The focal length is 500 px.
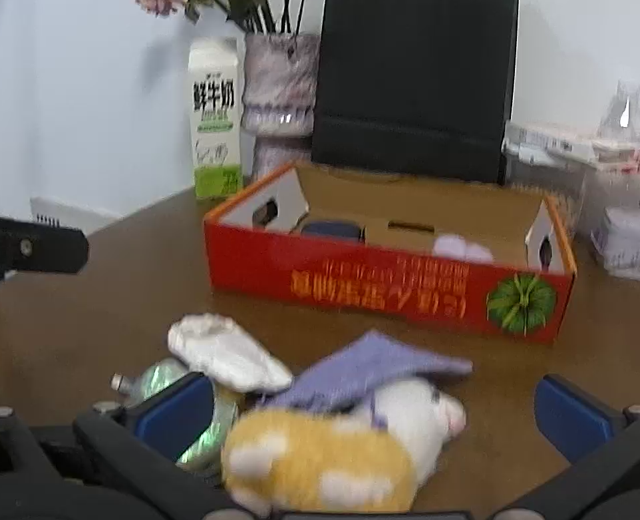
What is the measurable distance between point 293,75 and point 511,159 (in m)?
0.31

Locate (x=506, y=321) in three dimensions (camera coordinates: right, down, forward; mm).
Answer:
(155, 51, 389)

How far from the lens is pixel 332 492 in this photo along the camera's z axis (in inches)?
8.05

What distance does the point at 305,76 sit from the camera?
0.64 m

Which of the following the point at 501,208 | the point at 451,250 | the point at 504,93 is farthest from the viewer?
the point at 501,208

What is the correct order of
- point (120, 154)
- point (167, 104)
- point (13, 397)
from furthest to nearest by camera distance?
point (120, 154), point (167, 104), point (13, 397)

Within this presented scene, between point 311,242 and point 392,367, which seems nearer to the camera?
point 392,367

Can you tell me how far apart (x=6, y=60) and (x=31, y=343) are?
117.9 centimetres

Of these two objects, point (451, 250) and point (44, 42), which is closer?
point (451, 250)

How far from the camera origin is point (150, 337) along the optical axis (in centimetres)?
40.1

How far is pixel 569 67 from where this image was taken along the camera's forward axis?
572 millimetres

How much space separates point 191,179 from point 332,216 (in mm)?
419

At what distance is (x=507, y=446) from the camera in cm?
28.7

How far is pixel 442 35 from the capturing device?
53.5cm

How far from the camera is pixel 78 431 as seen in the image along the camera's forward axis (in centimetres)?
8.0

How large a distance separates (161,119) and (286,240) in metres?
0.64

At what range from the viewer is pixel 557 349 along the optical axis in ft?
1.25

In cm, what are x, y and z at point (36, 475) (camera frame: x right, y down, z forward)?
(-4.5, 3.3, 6.2)

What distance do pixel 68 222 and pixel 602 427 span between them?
1.33 metres

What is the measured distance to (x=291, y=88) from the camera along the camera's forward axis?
64.8 cm

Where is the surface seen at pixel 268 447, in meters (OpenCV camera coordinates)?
(-0.027, 0.091, 0.230)

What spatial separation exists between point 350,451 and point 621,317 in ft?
1.16

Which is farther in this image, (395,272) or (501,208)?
(501,208)
